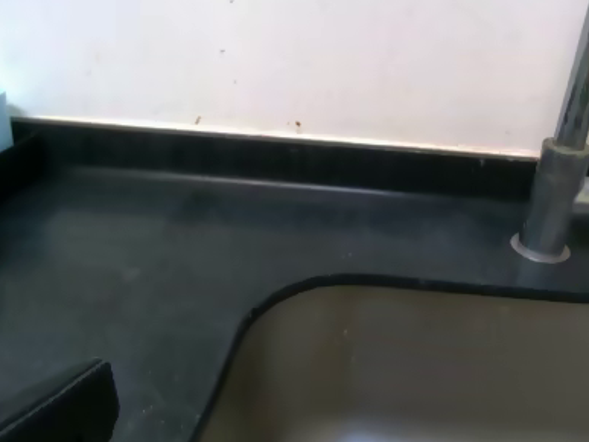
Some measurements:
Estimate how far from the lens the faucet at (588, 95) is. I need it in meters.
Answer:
0.331 m
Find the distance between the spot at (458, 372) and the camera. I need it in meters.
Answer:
0.313 m
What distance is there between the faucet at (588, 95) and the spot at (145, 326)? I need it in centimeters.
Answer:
34.6 cm
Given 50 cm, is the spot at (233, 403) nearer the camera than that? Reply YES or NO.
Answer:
YES
